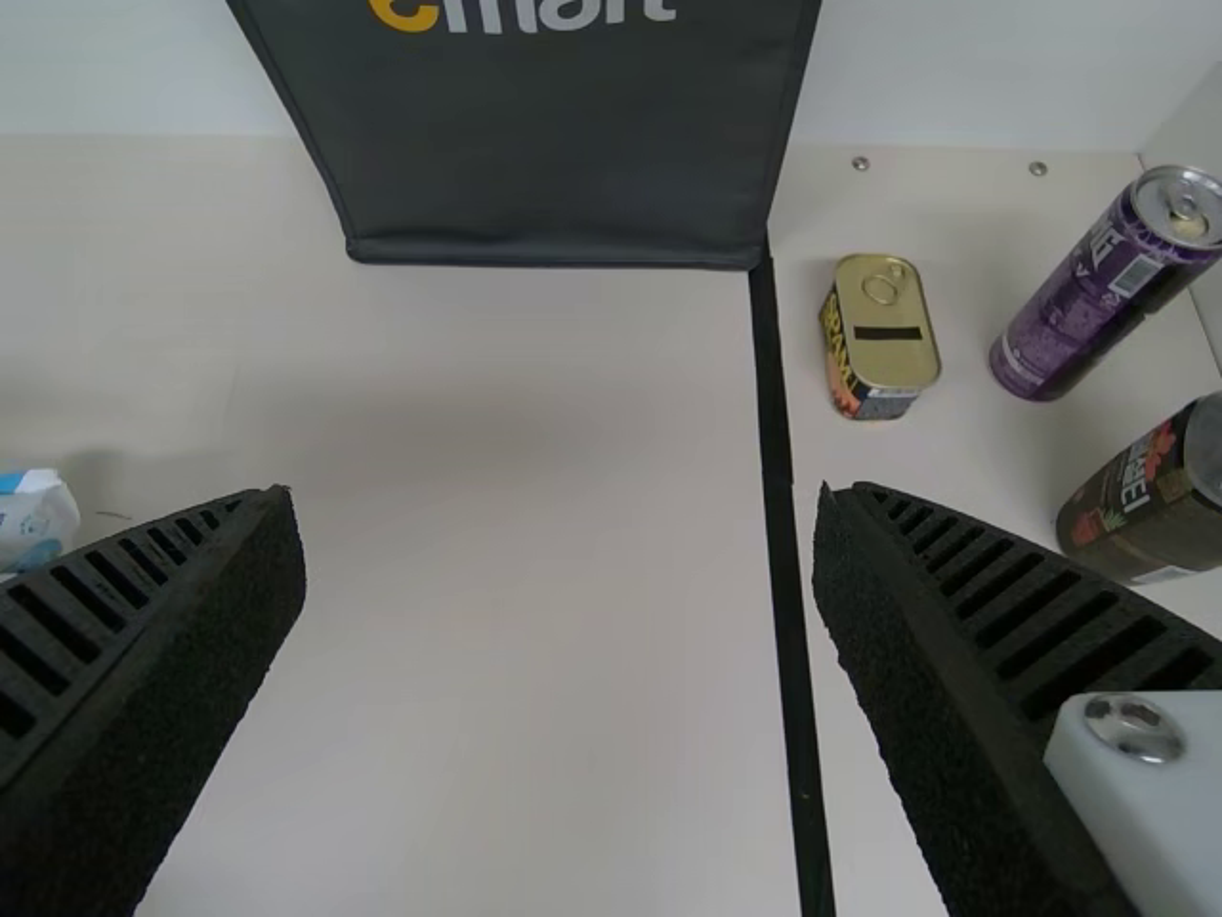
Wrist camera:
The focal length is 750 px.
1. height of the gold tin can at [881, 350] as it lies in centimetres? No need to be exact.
Approximately 5 cm
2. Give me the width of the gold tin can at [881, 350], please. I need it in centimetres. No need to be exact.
Approximately 6 cm
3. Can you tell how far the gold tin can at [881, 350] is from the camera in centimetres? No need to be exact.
Approximately 46 cm
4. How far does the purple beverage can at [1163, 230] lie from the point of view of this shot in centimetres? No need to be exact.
Approximately 37 cm
